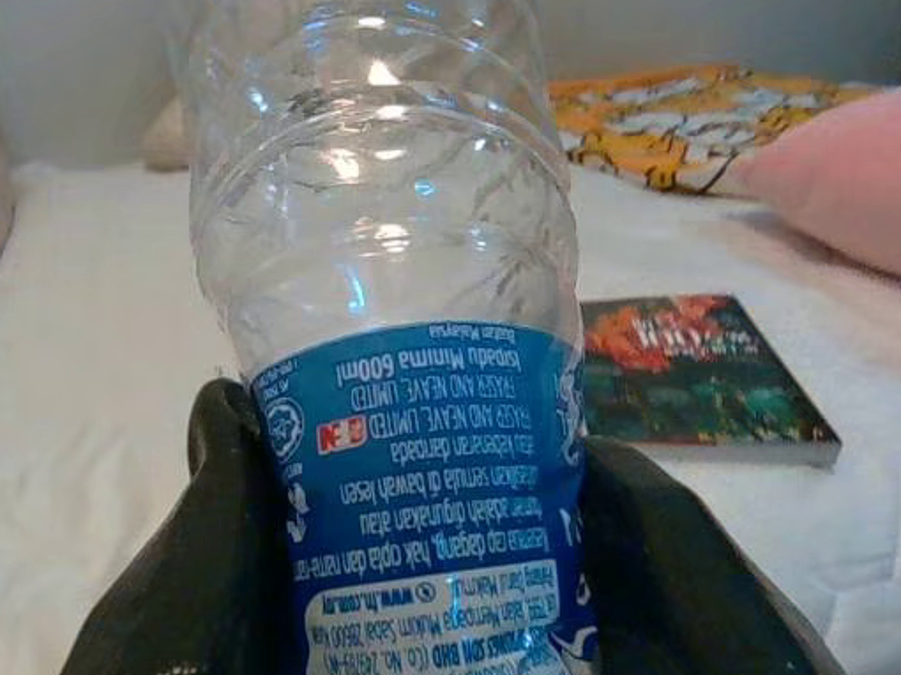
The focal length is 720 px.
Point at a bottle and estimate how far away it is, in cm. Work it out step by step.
Pixel: (384, 223)
Edges: (261, 406), (580, 369)
Size in pixels = √((580 − 261)² + (406 − 369)²) = 321 px
Real size ≈ 3.8 cm
Distance = focal length × real size / size in pixels = 720 × 3.8 / 321 = 8.5 cm
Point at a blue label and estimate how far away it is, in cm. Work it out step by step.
Pixel: (426, 451)
Edges: (293, 577), (579, 562)
Size in pixels = √((579 − 293)² + (577 − 562)²) = 286 px
Real size ≈ 2.9 cm
Distance = focal length × real size / size in pixels = 720 × 2.9 / 286 = 7.3 cm
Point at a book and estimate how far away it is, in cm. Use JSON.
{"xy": [686, 382], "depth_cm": 47.9}
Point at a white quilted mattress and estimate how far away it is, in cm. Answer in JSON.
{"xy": [43, 465], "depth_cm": 45.9}
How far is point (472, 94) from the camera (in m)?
0.094
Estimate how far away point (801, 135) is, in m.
0.691
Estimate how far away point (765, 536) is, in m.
0.386
